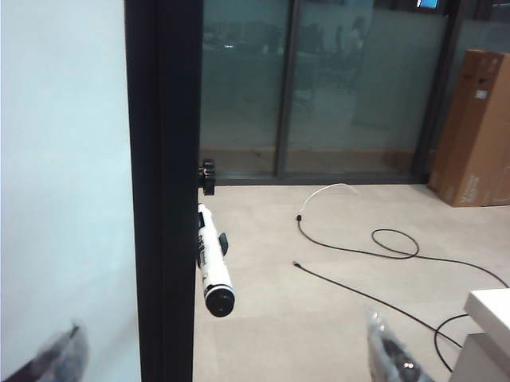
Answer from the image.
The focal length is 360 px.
Q: The pen is on the left or the right of the end effector?
A: I'm going with left.
Q: From fingertips to the small black clip, what's the distance? [cm] No need to be exact.
A: roughly 13cm
Q: What's the distance to the pen from the camera position? [cm] No need to be exact.
A: Roughly 20cm.
